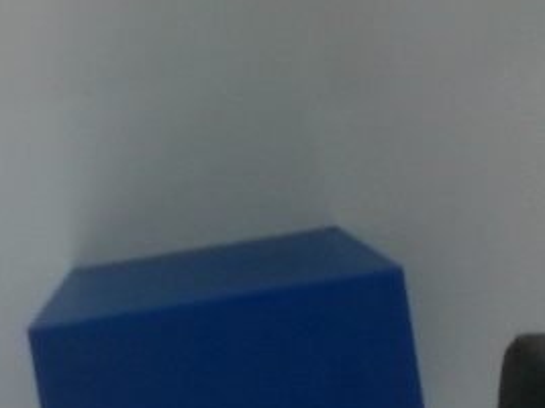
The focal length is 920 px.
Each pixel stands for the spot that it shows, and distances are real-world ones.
The straight-line distance between point x=186, y=45 and point x=237, y=388 is 6.7 centimetres.
The distance from the camera to point x=127, y=339 is 13.2 centimetres.
Along the camera's viewing axis, point x=162, y=166 is 17.0 centimetres out.
